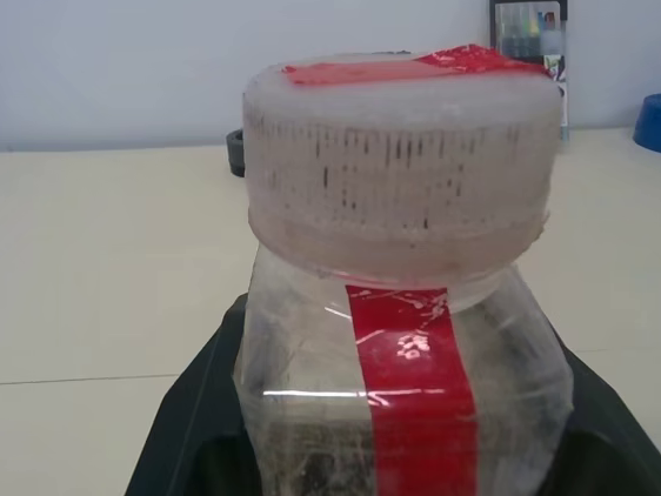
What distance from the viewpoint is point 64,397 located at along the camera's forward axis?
23.3 cm

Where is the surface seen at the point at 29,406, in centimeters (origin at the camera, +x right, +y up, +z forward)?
(-15.0, -7.9, 22.8)

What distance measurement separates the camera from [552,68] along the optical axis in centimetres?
49.9

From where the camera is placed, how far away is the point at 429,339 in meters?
0.062

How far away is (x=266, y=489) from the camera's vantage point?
0.062 meters

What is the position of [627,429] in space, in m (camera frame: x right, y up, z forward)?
(0.042, -0.026, 0.064)

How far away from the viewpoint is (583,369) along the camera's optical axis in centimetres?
7.3

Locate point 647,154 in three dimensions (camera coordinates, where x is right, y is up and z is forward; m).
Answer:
(0.351, 0.104, 0.505)

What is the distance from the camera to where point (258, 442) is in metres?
0.061

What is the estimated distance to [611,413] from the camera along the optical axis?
6.6 centimetres

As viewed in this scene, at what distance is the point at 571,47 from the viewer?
0.543 metres

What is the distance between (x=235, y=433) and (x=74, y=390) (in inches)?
8.61

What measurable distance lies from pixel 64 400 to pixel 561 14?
58.0 cm

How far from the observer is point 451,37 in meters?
0.544
